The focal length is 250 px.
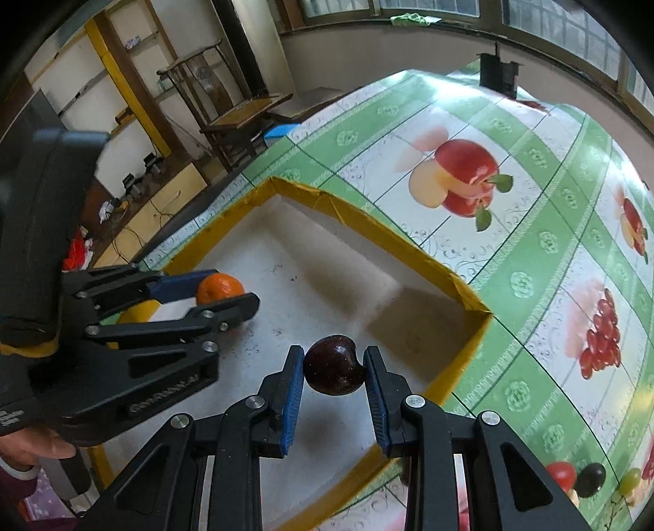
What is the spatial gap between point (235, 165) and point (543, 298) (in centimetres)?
181.6

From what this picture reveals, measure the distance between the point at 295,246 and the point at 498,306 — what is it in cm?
15.6

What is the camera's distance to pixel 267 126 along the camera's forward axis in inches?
44.18

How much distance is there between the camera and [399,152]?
19.2 centimetres

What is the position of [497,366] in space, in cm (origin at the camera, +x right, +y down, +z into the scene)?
(10.9, 5.0, 13.1)

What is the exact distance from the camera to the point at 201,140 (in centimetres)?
151.1

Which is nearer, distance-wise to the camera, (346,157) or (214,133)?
(346,157)

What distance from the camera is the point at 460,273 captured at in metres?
0.164

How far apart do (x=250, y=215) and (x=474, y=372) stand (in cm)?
21.5

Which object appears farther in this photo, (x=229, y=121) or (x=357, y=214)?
(x=229, y=121)

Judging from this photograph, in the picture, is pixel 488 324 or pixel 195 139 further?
pixel 195 139

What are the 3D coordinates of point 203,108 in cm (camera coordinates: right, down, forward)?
(-77.8, -112.4, 111.3)

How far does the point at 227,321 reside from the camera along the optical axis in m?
0.134

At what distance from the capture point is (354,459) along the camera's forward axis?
4.92 inches

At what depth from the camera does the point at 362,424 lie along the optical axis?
133 mm

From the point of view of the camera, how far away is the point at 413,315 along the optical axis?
0.152 meters

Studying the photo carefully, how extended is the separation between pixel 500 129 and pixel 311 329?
10.19 inches

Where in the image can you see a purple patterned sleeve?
[29,498]
